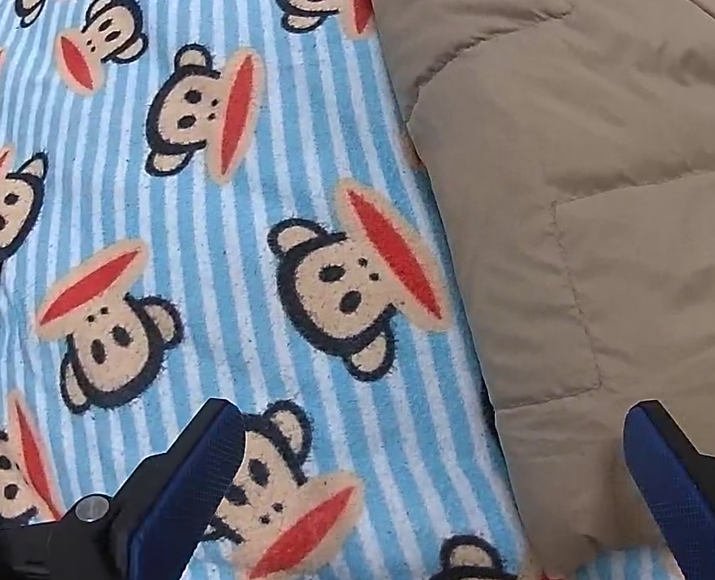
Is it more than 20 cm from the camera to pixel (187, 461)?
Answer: No.
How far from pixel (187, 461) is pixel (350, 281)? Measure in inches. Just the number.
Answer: 5.8
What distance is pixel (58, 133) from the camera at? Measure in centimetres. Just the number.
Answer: 25.7
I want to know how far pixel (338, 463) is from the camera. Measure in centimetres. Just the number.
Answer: 20.5
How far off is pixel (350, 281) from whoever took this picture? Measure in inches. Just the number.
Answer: 9.1
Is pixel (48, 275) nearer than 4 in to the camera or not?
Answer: No.
